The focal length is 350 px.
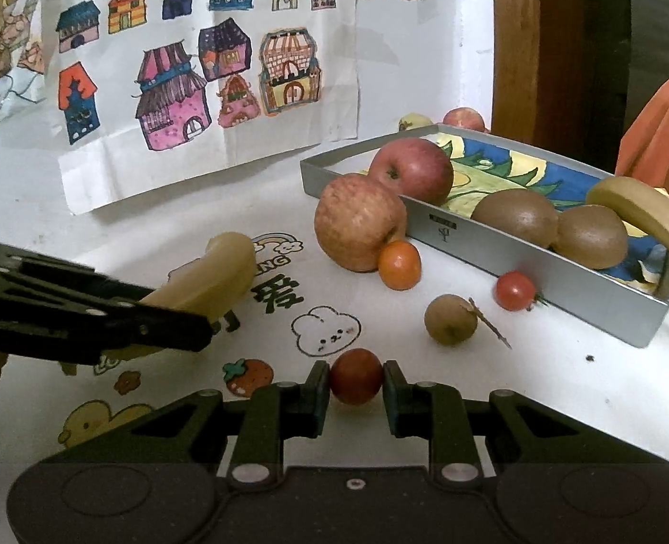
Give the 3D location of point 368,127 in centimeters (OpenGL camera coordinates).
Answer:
(4.6, 20.3, -47.3)

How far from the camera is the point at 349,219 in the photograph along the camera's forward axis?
221mm

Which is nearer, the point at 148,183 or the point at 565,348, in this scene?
the point at 565,348

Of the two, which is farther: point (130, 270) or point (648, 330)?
point (130, 270)

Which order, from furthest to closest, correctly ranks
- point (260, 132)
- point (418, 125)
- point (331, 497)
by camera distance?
1. point (418, 125)
2. point (260, 132)
3. point (331, 497)

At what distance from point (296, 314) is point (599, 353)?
0.192 meters

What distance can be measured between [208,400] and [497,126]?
0.584 meters

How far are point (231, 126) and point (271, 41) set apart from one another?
0.363ft

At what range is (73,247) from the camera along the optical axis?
1.034 ft

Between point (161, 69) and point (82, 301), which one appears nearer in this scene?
point (82, 301)

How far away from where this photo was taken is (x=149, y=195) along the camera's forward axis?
347mm

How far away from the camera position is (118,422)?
0.525 feet

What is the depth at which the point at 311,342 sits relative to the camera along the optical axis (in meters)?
0.204

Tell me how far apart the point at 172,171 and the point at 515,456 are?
38.1cm

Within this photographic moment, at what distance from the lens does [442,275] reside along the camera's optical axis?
0.243m

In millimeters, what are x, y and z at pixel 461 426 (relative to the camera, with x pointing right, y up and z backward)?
(28, -34, -70)

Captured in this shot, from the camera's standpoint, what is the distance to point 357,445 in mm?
147

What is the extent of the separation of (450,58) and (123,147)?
49.8 centimetres

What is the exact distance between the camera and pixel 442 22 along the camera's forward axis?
0.446 meters

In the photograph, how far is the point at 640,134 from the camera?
1.455ft

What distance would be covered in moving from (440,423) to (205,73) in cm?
37.8

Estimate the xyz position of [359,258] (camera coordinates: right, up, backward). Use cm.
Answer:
(1.6, 0.9, -23.5)

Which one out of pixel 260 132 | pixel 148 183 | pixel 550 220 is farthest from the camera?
pixel 260 132
